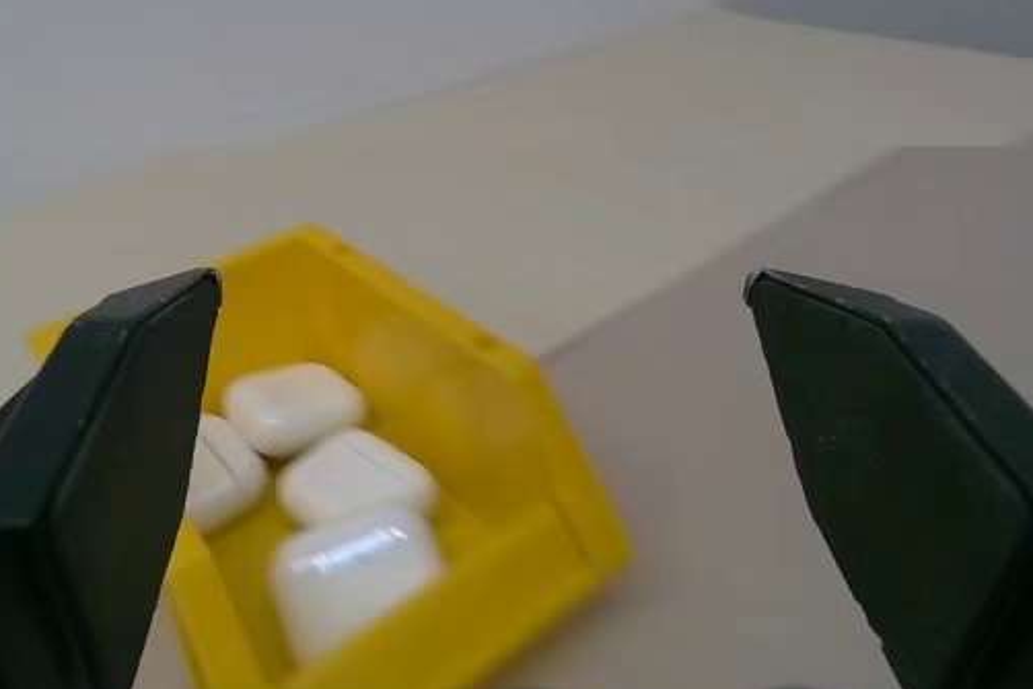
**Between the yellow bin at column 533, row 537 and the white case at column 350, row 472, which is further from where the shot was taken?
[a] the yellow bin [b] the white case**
[b]

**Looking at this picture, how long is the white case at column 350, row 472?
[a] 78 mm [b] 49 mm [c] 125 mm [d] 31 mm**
[b]

